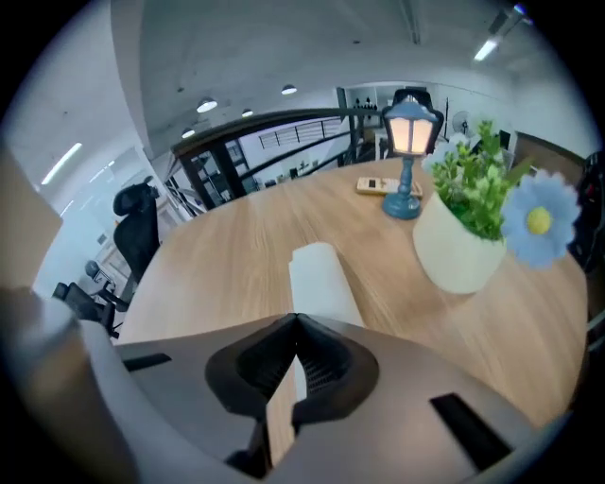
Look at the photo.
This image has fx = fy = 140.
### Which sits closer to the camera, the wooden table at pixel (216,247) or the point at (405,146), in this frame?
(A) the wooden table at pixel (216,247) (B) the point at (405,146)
B

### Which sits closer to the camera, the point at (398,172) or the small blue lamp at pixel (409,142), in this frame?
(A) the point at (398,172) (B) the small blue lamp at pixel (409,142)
B

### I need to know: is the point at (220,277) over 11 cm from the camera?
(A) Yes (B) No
A

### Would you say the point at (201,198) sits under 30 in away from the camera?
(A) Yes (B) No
A

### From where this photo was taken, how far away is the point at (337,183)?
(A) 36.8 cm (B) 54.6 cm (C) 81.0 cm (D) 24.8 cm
A

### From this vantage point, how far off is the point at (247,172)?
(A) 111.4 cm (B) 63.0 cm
B

